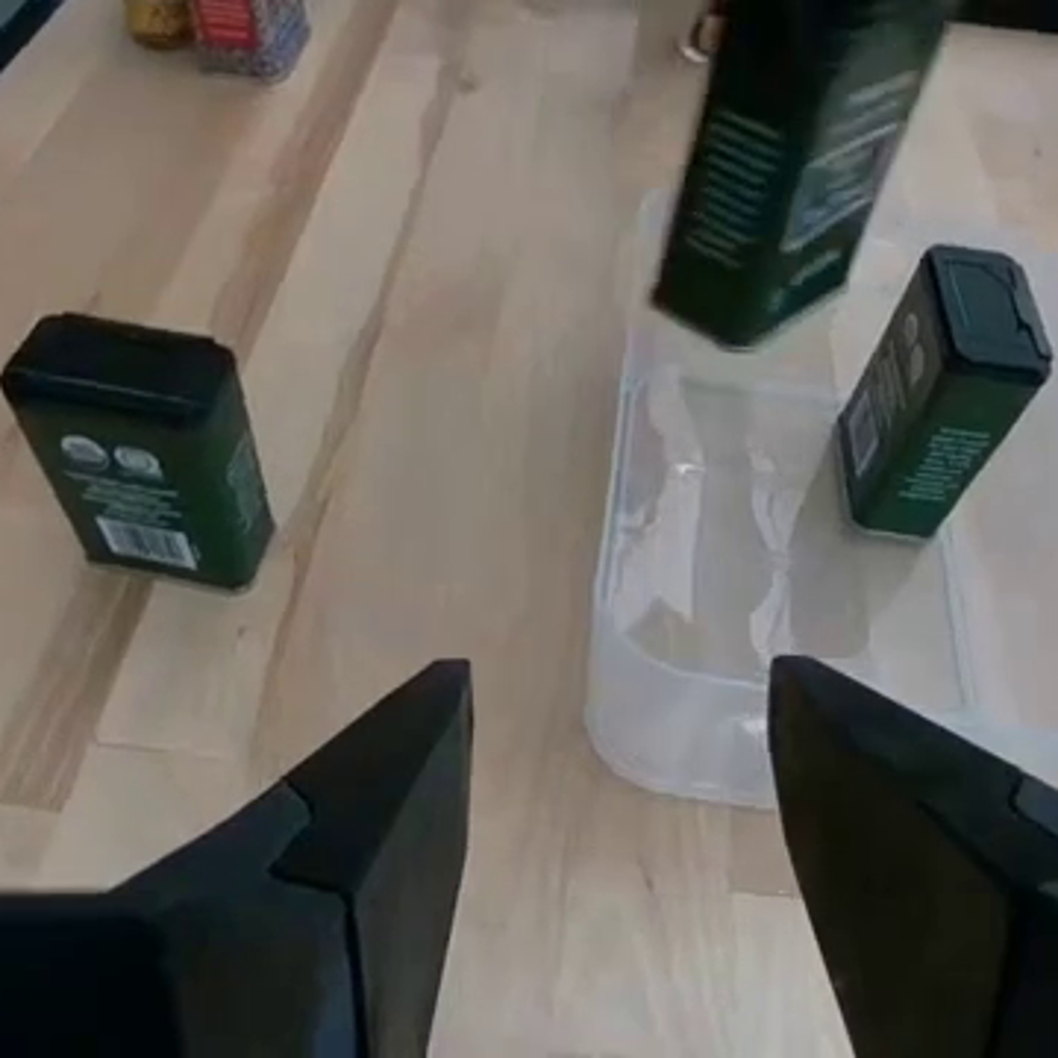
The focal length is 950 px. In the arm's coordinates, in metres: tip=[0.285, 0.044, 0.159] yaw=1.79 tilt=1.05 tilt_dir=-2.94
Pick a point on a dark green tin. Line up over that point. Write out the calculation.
Dark green tin: pixel (124, 398)
Where the gripper would land: (543, 1026)
Error right in the image ≈ -0.111 m
Error up in the image ≈ 0.127 m
Image right, in the arm's axes = (cos(yaw), sin(yaw)) = (cos(1.79), sin(1.79)) = (-0.217, 0.976)
Image up, in the arm's axes = (-sin(yaw), cos(yaw)) = (-0.976, -0.217)
Move = error right · image right + error up · image up = -0.111 · (-0.217, 0.976) + 0.127 · (-0.976, -0.217) = (-0.100, -0.136) m
Goal = tip + move = (0.285, 0.044) + (-0.100, -0.136) = (0.185, -0.092) m
Length of the move = √((-0.100)² + (-0.136)²) = 0.169 m
Lined up before moving (within 0.02 m)? 0.169 ≥ 0.02, so no
